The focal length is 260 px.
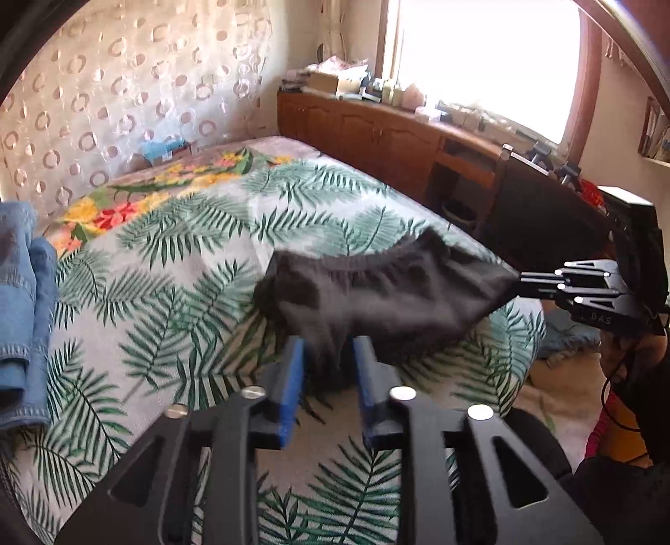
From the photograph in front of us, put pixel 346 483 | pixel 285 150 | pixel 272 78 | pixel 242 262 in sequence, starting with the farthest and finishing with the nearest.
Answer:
pixel 272 78 → pixel 285 150 → pixel 242 262 → pixel 346 483

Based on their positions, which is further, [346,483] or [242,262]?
[242,262]

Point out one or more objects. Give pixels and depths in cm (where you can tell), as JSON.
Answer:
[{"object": "bright window", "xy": [485, 63]}, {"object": "wooden cabinet", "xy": [377, 134], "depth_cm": 133.9}]

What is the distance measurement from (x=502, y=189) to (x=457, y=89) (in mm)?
1133

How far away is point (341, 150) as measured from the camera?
5.265 ft

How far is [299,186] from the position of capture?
0.378 metres

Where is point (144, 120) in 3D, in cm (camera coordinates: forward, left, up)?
(121.7, 131.2, 115.2)

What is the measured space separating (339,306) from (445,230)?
0.234m

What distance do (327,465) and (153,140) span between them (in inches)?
83.42

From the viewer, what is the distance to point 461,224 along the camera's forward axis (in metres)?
1.363

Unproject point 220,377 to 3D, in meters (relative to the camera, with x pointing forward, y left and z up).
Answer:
(0.173, 0.081, -0.071)

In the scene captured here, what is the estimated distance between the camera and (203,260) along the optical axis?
0.255 meters

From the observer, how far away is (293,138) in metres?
1.902

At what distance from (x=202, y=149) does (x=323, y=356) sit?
81.94 inches

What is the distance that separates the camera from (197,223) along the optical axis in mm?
300

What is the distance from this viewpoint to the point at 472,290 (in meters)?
0.203

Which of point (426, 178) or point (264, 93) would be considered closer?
point (426, 178)

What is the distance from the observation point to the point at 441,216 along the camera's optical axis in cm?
145.2
